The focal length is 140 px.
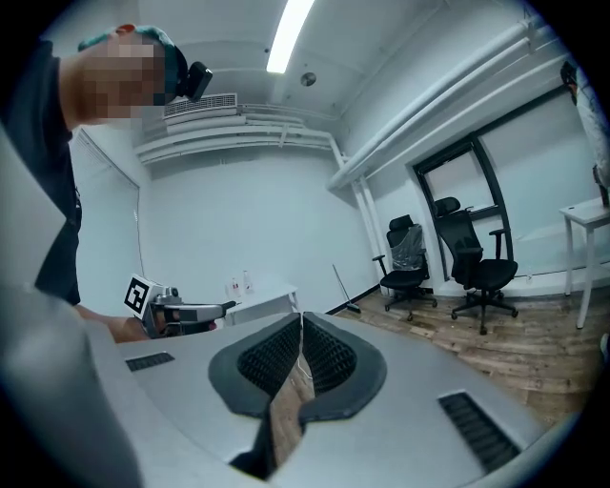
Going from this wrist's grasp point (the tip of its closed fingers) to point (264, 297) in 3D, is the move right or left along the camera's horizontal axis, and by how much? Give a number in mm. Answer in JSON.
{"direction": "left", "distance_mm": 376}

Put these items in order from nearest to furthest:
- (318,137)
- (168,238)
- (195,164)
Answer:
(168,238), (195,164), (318,137)

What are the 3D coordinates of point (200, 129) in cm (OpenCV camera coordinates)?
(-130.8, -146.4, 134.4)

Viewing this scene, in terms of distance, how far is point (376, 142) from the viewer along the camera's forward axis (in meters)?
1.386

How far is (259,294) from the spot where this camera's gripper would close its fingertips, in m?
1.688

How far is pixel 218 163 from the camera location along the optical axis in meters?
1.914

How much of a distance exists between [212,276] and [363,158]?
255.5 centimetres

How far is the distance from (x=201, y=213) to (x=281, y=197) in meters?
1.192

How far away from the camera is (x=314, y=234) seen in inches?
89.48

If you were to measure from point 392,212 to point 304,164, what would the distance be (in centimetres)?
172.0

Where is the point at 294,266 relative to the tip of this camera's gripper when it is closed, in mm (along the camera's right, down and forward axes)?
(-95, 300, 1977)

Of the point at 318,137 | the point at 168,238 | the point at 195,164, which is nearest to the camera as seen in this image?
the point at 168,238

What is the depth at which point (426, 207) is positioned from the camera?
1.655 metres

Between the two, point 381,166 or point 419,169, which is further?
point 381,166

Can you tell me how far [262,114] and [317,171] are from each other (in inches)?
52.69

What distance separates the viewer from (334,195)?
2558mm

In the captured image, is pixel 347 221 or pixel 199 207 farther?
pixel 347 221

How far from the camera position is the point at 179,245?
1.577m

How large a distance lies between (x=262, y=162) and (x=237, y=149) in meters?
0.496

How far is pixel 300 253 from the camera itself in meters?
2.145

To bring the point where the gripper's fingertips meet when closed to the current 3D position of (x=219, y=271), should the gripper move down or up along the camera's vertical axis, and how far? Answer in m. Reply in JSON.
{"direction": "down", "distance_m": 0.325}

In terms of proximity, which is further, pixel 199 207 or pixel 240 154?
pixel 240 154

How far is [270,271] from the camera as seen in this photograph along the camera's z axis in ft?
6.396

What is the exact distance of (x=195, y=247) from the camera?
1.655 meters

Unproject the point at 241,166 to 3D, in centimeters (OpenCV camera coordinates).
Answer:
(-95.5, -120.5, 203.6)

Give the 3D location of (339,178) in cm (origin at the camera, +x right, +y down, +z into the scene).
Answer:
(61.5, -103.5, 219.3)

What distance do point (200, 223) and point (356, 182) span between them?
2.520m
